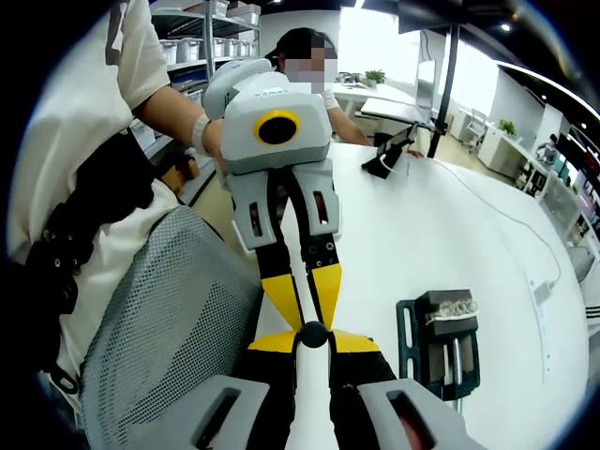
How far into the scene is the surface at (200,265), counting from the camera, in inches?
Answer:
Approximately 7.8 in.
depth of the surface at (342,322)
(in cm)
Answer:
The depth is 23.6 cm.
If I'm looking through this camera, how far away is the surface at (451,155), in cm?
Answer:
I'd say 248.0 cm.
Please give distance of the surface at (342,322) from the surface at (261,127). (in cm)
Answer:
Just about 23.0 cm.
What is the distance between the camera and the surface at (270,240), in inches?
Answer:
Estimated at 5.2 in.
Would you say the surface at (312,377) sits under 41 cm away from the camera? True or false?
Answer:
True
